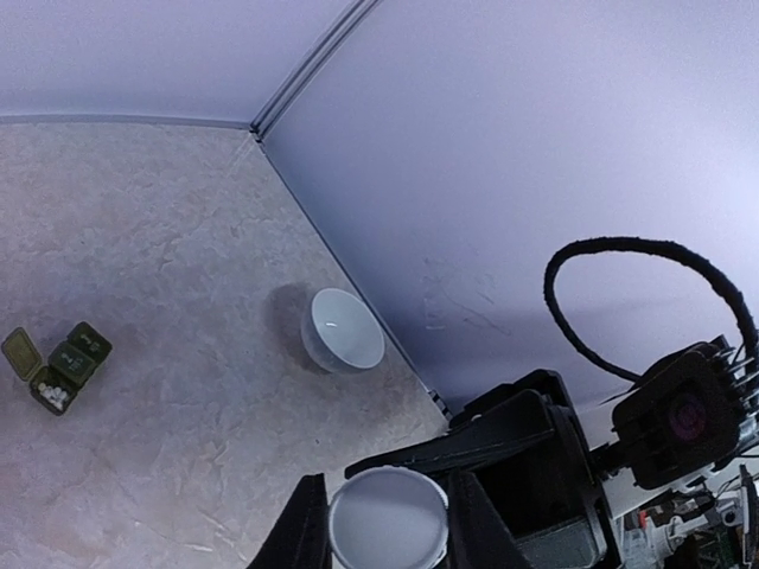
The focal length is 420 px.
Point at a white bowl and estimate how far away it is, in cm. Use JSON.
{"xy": [344, 338], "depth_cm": 56.9}
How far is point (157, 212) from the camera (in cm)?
49.1
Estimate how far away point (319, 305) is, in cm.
54.0
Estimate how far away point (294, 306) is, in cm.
58.4
